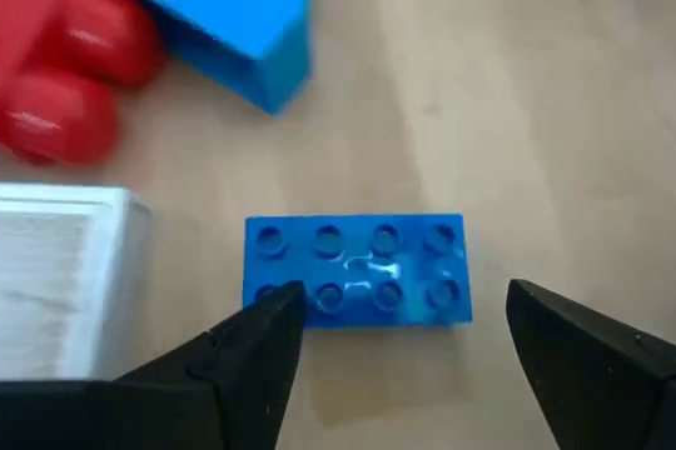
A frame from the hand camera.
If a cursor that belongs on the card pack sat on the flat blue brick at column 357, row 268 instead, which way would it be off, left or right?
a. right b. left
a.

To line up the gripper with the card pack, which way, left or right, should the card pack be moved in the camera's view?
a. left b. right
b.

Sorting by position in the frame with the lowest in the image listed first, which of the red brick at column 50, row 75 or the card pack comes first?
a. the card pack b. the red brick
a.

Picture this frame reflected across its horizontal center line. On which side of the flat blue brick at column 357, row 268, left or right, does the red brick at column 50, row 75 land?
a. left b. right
a.

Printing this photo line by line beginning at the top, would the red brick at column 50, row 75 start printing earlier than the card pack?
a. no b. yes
b.

